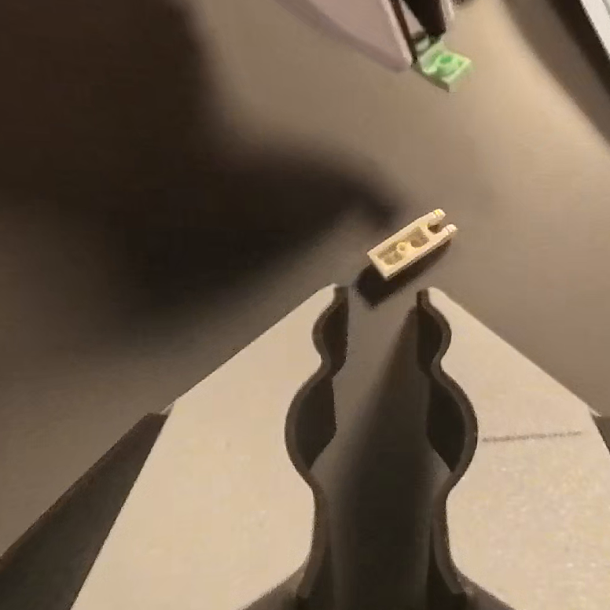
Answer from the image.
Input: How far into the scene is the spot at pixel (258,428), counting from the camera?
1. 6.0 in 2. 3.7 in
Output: 2
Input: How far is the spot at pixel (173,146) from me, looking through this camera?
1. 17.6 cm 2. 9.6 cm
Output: 1
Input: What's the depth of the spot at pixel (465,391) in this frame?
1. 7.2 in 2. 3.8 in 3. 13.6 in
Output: 2
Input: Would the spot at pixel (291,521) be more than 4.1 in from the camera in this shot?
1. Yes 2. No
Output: 2
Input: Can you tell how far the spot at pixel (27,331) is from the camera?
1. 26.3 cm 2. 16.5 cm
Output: 2
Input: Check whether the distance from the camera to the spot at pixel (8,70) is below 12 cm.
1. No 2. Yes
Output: 1
